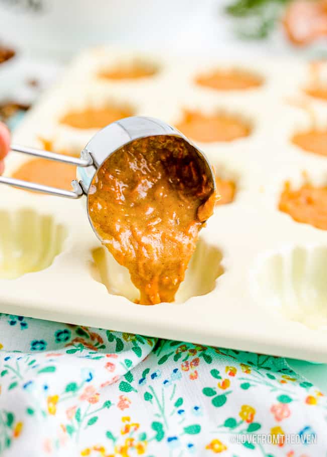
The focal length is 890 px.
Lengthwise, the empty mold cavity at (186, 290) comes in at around 0.068 metres.
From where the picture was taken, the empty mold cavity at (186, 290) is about 0.465 metres away.
